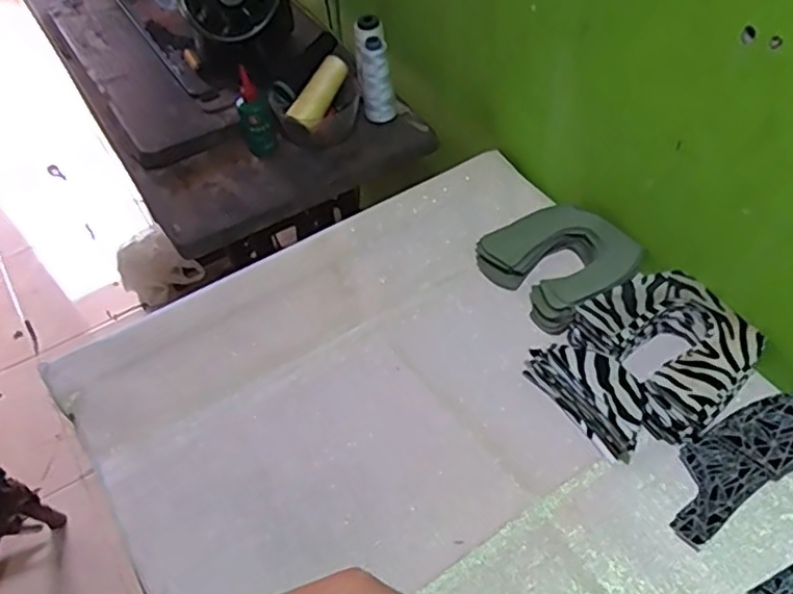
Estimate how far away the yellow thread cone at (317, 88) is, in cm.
90.0
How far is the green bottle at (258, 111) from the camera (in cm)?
88.5
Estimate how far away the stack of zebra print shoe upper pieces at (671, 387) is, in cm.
66.0
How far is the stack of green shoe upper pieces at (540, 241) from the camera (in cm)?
74.8
